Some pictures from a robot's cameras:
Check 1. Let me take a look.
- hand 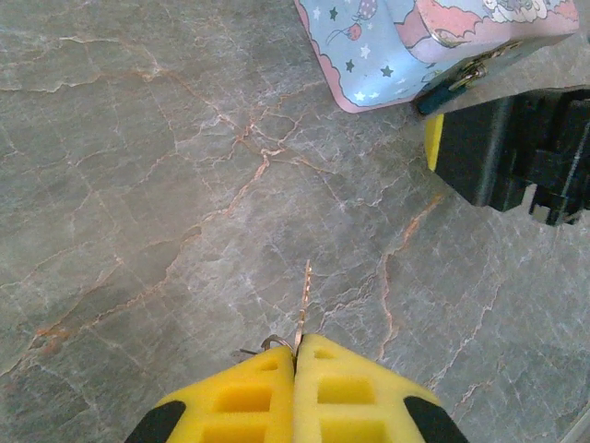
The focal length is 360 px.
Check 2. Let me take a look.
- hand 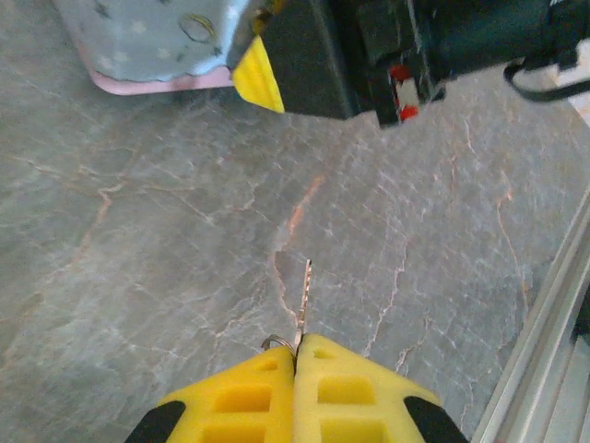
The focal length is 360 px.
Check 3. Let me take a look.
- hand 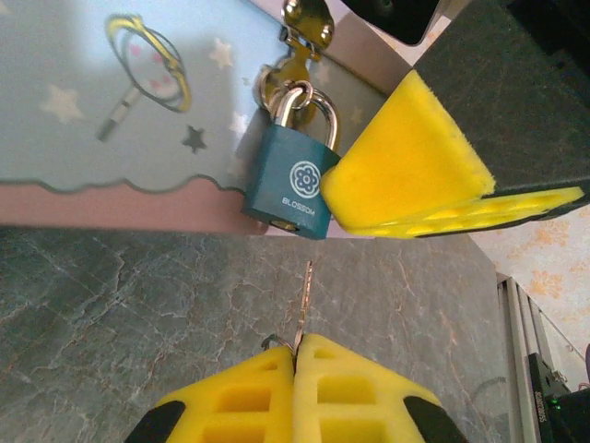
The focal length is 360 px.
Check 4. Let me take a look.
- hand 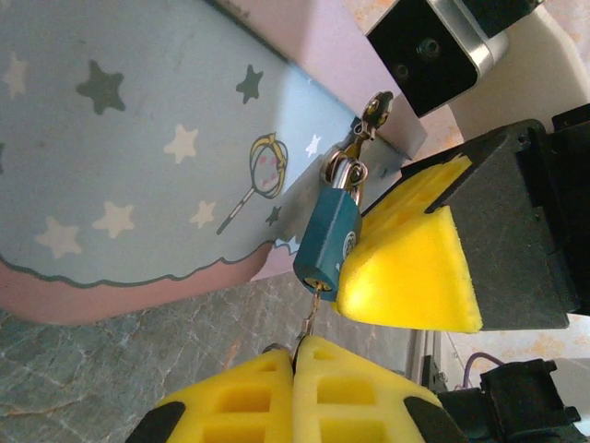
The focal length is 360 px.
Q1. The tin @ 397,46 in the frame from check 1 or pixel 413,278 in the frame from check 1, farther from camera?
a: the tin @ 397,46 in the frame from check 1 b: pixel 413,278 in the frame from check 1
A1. b

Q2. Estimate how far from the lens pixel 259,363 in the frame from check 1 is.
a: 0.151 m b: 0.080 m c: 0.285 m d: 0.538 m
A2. b

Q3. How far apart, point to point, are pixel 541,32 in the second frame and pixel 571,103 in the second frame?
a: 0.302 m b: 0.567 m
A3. b

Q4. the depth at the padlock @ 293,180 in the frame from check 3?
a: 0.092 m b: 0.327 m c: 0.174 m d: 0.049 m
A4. a

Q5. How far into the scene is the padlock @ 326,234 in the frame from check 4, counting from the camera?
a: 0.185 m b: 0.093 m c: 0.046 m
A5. b

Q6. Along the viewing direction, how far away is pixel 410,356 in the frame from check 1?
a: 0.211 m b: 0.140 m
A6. a

